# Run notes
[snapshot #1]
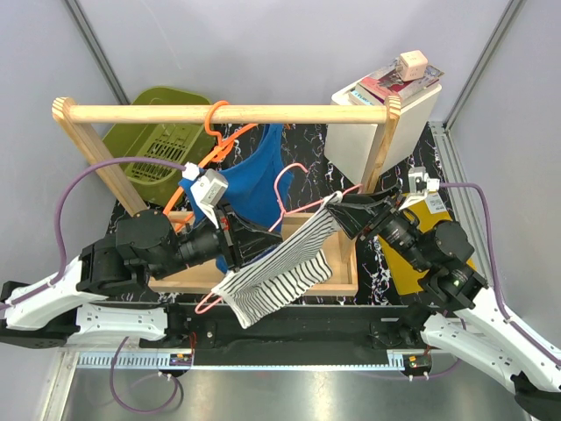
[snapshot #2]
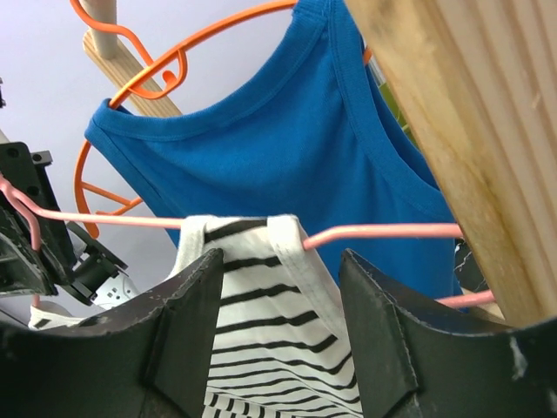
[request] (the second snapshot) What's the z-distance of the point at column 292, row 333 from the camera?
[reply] about 6.6 inches
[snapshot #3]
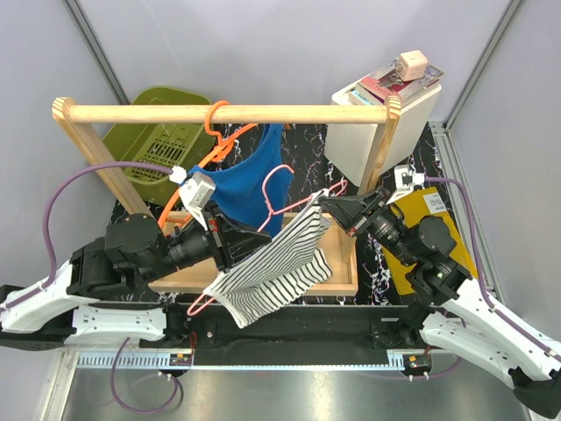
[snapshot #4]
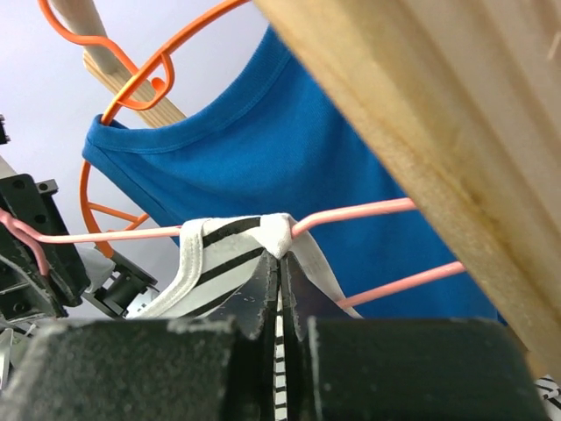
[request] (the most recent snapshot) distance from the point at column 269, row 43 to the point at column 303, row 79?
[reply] about 1.4 inches
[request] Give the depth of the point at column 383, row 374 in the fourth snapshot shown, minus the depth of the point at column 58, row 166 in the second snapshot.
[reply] -25.8 inches
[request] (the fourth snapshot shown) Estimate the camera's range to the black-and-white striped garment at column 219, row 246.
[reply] about 6.1 inches
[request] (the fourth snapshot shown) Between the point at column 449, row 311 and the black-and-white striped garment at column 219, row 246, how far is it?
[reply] about 11.4 inches
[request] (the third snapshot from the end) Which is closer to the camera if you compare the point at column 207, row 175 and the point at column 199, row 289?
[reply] the point at column 199, row 289
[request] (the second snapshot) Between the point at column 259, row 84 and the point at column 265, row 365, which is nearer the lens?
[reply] the point at column 265, row 365
